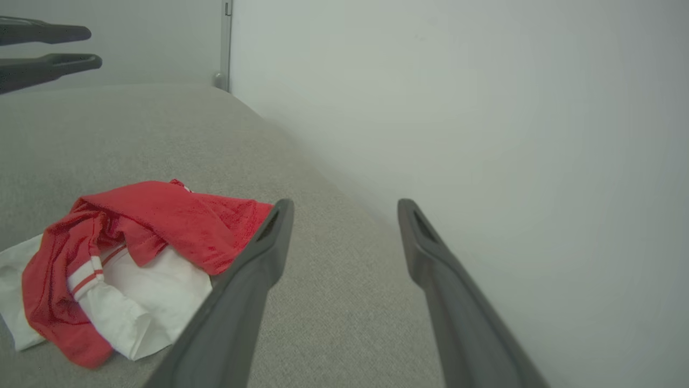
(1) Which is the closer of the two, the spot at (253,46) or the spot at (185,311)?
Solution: The spot at (185,311)
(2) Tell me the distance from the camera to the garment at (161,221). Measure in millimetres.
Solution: Roughly 237 mm
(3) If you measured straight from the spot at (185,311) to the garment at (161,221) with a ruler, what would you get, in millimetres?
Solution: Roughly 85 mm
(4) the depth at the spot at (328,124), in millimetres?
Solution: Roughly 688 mm
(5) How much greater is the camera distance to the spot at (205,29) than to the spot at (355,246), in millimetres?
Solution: Roughly 432 mm
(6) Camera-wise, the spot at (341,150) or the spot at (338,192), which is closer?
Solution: The spot at (338,192)
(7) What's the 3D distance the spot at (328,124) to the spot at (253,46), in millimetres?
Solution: Roughly 390 mm
